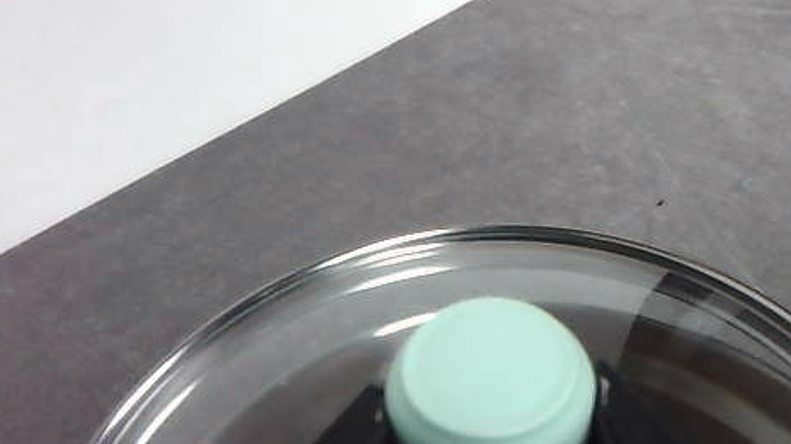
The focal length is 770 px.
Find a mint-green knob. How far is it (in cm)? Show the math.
Pixel: (489, 387)
Opposite edges: (386, 398), (592, 398)
Size in pixels = 592 - 386 = 206 px
Actual size: about 2.7 cm
Distance = focal length * actual size / size in pixels = 770 * 2.7 / 206 = 10.1 cm
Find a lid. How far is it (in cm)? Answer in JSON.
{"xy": [769, 407], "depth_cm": 16.7}
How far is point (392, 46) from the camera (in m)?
0.64
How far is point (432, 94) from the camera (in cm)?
56.9
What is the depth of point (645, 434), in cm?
9.5
